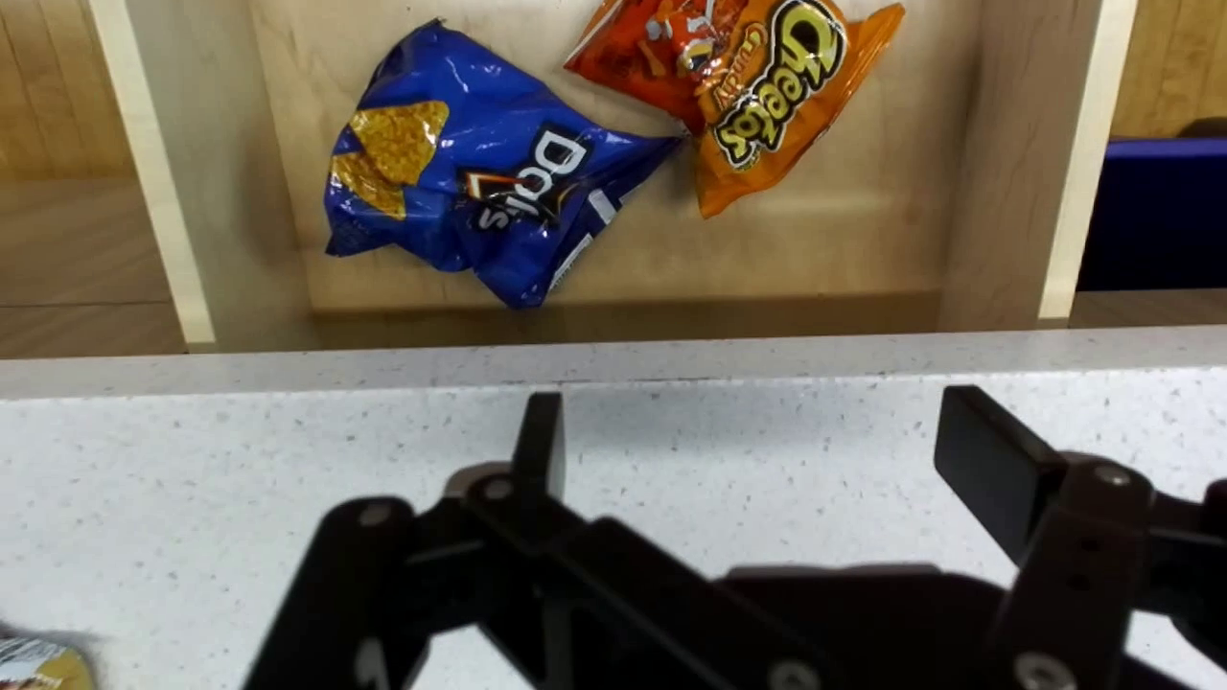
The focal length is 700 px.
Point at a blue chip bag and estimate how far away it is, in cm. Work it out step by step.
Pixel: (479, 178)
Edge pixels: (351, 120), (592, 239)
Span in the image = √((592 − 351)² + (239 − 120)²) = 269 px
Real span ≈ 11.6 cm
Distance from the camera = focal length × real span ÷ span in the image = 700 × 11.6 ÷ 269 = 30.2 cm
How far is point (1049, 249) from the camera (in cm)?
27.7
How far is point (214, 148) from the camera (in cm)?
29.8
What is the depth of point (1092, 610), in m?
0.077
